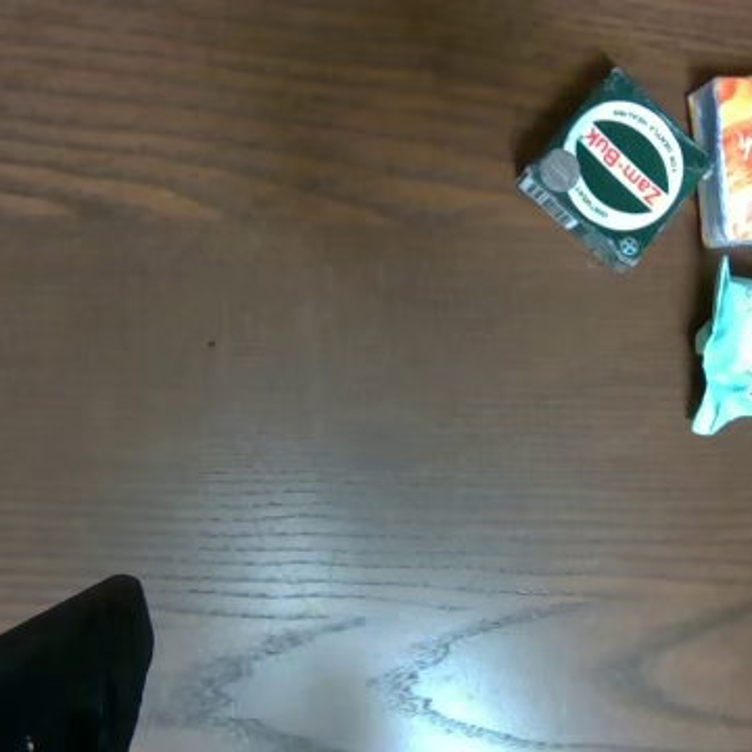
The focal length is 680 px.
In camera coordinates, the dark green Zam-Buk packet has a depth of 29.7 centimetres.
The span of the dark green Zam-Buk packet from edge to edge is 6.1 centimetres.
